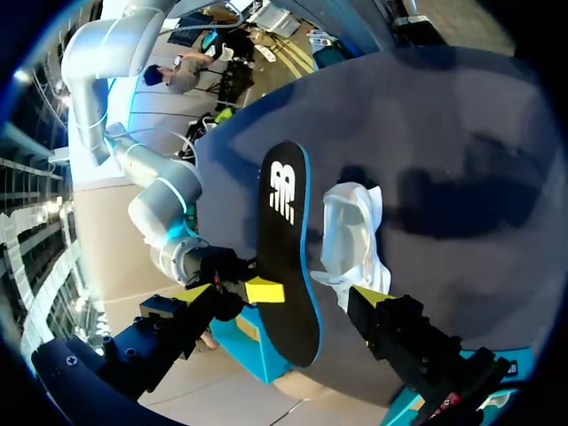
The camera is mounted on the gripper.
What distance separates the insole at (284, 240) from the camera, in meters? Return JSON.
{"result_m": 0.176}
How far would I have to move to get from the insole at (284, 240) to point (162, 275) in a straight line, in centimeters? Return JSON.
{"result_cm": 263.6}
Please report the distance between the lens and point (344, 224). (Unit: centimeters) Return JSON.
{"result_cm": 32.3}
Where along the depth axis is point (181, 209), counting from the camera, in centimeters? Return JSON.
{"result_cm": 32.8}
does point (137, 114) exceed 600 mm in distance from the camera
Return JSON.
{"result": true}
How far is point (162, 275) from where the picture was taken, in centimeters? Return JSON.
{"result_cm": 209.9}
